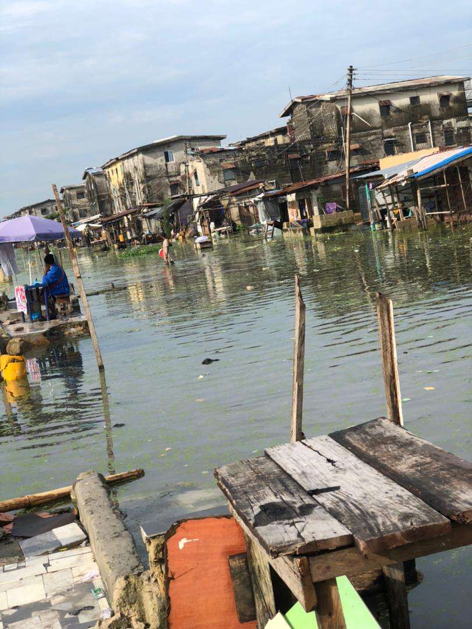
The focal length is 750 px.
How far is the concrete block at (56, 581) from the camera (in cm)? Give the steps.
Endpoints: (44, 586), (73, 578)
Physical span ≈ 17.8 cm
Span in pixels = sqrt((73 - 44)^2 + (586 - 578)^2) = 30 px
Distance = focal length * physical span / span in pixels = 750 * 17.8 / 30 = 445.0 cm
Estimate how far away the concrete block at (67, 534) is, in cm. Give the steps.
Endpoints: (57, 539), (83, 530)
Physical span ≈ 19.8 cm
Span in pixels = sqrt((83 - 57)^2 + (539 - 530)^2) = 28 px
Distance = focal length * physical span / span in pixels = 750 * 19.8 / 28 = 530.4 cm
